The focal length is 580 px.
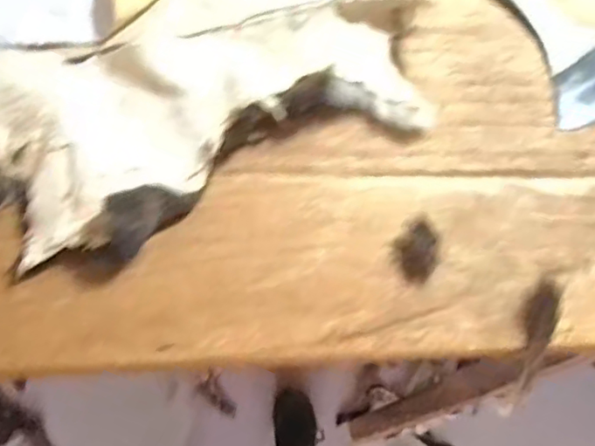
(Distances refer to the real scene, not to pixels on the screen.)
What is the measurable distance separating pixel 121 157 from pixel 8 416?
3.070 ft

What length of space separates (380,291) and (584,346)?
121 mm

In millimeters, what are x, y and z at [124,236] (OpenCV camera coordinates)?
(-100, 8, 321)

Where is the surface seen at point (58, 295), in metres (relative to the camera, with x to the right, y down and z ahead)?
(-0.138, 0.042, 0.319)

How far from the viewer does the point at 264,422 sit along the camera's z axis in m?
1.162

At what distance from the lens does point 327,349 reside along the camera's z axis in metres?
0.337

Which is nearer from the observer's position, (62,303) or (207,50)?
(62,303)

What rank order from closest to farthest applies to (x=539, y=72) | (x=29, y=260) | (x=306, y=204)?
(x=29, y=260), (x=306, y=204), (x=539, y=72)

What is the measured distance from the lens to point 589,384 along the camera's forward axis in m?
1.237

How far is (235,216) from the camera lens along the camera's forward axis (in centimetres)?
35.6

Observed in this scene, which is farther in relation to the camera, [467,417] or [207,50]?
[467,417]

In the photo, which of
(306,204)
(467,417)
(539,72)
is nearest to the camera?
(306,204)

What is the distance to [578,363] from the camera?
1243 millimetres

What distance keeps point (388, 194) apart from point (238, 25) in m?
0.148

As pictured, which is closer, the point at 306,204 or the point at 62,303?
the point at 62,303

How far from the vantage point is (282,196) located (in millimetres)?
366

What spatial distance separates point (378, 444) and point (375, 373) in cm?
13.4

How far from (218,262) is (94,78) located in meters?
0.140

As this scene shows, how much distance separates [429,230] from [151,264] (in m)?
0.166

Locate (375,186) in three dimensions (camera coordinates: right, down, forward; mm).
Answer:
(47, -23, 378)

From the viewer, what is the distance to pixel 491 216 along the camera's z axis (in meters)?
0.379

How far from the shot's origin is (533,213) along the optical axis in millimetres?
385

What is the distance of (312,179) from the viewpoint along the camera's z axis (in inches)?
14.71
